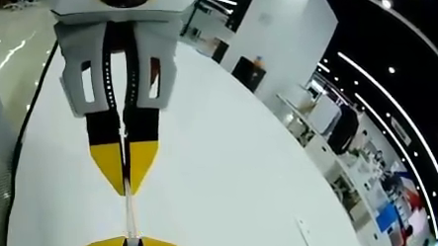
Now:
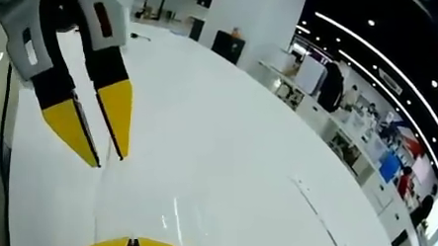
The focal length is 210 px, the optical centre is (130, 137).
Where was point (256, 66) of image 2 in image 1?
[273, 98]
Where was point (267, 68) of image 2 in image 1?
[283, 102]
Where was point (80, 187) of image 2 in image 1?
[88, 194]
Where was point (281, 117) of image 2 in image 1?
[291, 153]
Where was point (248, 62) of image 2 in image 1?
[266, 93]
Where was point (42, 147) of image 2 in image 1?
[54, 146]
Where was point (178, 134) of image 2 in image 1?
[192, 156]
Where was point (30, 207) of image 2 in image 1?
[33, 206]
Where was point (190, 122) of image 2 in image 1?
[205, 145]
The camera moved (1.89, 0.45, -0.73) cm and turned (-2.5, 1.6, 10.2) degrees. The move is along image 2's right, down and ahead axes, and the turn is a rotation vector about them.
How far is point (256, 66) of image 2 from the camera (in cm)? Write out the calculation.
Same point in image 1: (273, 98)
Lens distortion: too large to triangulate
Estimated depth ≈ 206.8 cm
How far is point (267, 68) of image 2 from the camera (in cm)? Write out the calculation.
Same point in image 1: (283, 102)
Lens distortion: too large to triangulate
Estimated depth ≈ 203.0 cm
